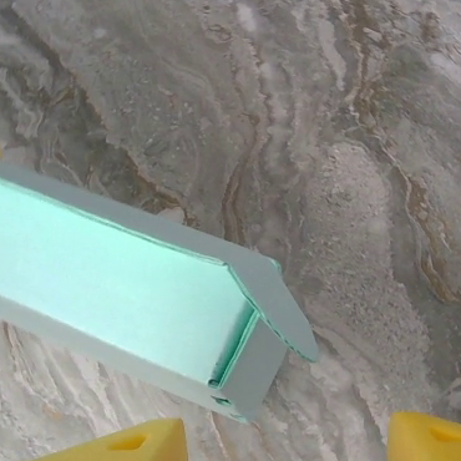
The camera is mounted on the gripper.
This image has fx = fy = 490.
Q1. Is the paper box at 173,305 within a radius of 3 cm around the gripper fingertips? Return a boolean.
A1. False

